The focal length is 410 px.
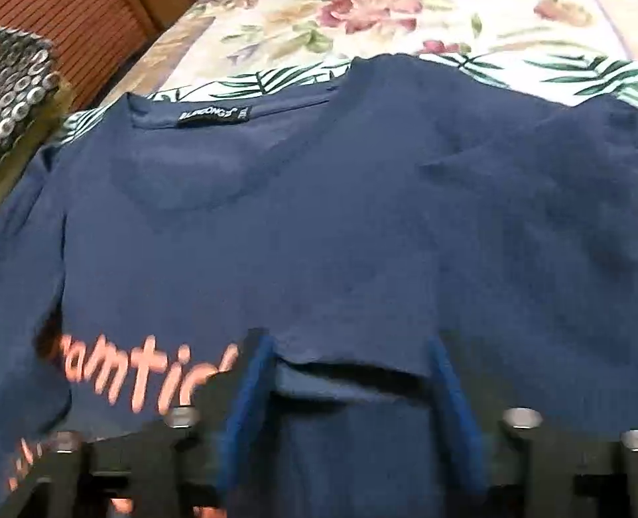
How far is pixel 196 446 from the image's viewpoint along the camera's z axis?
0.072 m

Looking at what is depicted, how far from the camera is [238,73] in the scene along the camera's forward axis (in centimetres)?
79.1

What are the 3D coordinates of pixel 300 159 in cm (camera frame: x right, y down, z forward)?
(-0.9, -4.7, 19.2)

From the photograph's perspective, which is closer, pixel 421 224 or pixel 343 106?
pixel 421 224

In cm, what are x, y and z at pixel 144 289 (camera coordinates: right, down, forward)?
(-8.3, 1.5, 18.4)

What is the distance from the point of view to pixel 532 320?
120mm

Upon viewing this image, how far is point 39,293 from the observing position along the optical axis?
203 millimetres

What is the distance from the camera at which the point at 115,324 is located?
177 mm

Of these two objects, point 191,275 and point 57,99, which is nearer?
point 191,275

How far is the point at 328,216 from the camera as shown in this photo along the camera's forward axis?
168mm

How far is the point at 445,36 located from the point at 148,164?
66.5cm

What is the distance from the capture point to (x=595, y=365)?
10.2cm

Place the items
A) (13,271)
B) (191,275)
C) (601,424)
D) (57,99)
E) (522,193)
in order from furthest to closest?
(57,99), (13,271), (191,275), (522,193), (601,424)

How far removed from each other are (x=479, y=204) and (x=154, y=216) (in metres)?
0.165

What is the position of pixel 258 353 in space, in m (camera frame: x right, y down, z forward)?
(-0.016, 0.025, 0.107)

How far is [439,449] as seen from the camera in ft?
0.354

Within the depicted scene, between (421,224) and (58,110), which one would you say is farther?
(58,110)

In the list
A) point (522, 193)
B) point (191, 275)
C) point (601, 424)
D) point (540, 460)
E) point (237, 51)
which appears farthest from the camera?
point (237, 51)

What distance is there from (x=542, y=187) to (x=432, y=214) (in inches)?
1.72

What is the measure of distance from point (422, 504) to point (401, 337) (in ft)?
0.173

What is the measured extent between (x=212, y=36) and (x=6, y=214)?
2.772ft

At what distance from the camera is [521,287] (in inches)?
4.92

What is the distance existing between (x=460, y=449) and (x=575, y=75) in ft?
0.691
